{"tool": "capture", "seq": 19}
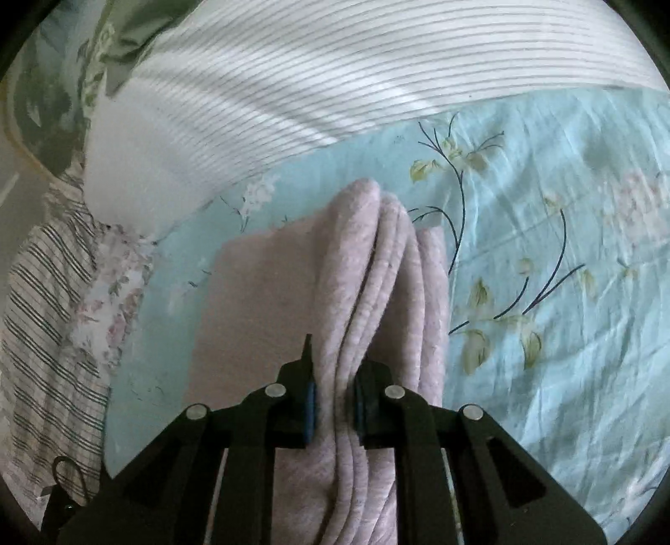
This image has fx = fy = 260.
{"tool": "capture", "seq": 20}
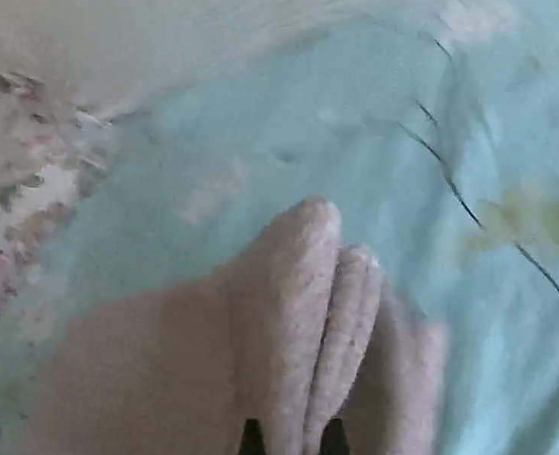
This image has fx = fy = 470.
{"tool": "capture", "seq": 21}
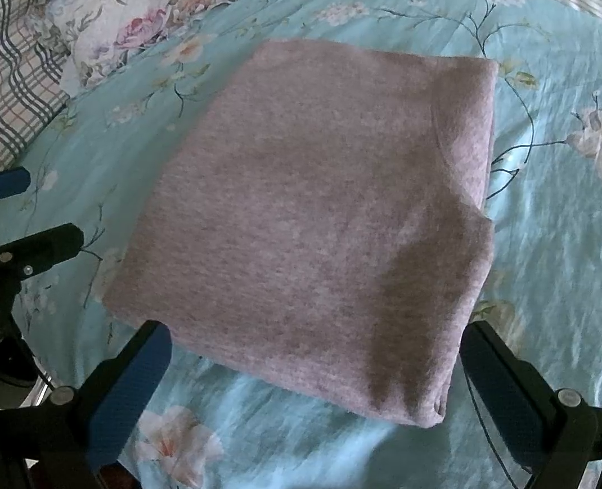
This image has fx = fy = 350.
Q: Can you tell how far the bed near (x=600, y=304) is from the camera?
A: Depth: 15.4 centimeters.
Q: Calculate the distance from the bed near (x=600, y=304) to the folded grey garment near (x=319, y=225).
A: About 18.6 centimeters.
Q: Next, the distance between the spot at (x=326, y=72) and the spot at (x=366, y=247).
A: Close to 18.4 centimeters.
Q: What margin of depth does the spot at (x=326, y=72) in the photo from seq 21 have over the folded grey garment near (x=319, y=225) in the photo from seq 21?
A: Just about 8.7 centimeters.
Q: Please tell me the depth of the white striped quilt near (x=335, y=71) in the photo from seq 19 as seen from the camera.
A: It's about 19.6 centimeters away.
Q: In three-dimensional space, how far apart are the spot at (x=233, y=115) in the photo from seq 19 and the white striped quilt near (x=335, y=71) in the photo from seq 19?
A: Looks like 13.8 centimeters.
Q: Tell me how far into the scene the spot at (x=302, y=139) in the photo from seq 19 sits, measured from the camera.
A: Somewhere near 27.1 centimeters.
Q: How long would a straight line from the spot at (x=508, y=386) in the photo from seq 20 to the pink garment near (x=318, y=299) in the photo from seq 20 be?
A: About 8.3 centimeters, straight-line.
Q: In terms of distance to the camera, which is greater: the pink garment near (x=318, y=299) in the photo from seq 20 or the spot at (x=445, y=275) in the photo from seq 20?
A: The spot at (x=445, y=275) in the photo from seq 20 is further away.
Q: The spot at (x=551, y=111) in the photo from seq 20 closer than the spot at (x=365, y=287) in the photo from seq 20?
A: No
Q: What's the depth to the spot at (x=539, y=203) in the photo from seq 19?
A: It's 10.9 centimeters away.
